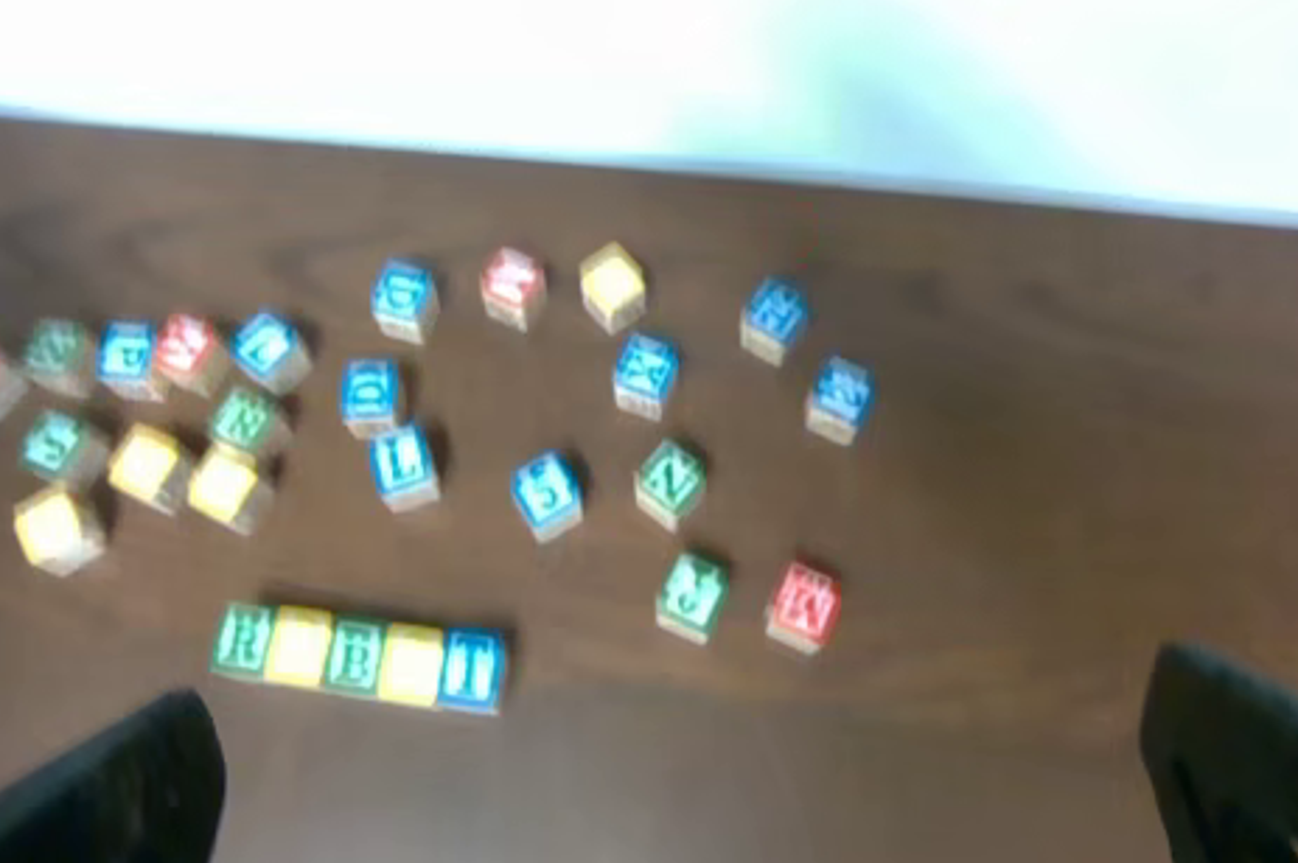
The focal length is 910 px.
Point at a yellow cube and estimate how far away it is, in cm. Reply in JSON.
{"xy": [304, 626], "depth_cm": 48.2}
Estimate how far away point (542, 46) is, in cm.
55.8
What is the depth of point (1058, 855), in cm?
46.5
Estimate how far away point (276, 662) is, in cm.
47.4
